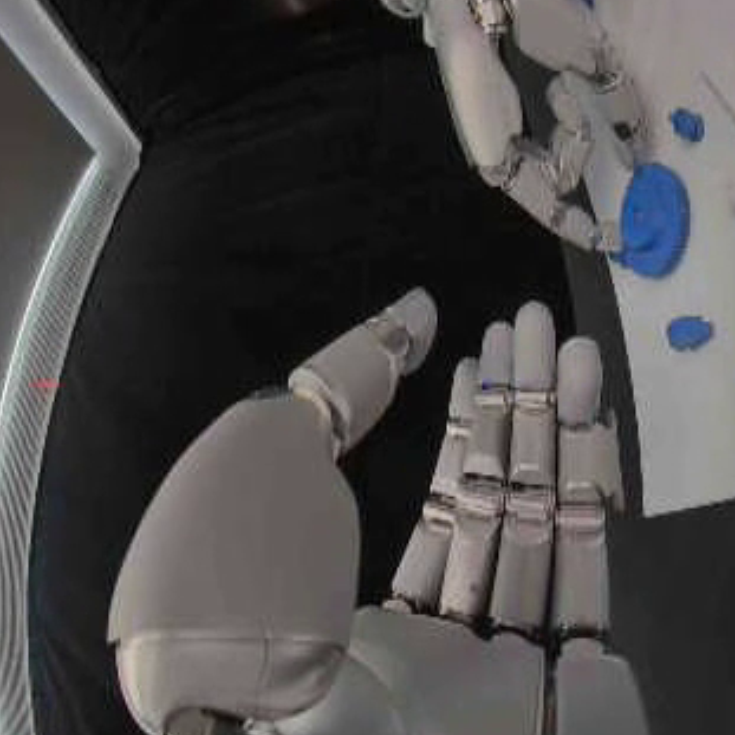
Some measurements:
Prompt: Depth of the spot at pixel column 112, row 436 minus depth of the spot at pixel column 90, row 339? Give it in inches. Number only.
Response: -6.8

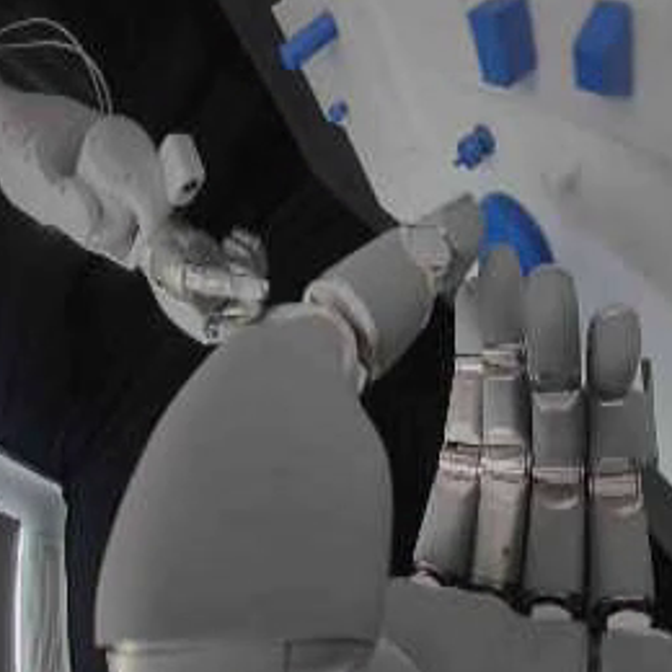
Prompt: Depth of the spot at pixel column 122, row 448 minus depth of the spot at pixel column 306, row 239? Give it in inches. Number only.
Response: 11.3

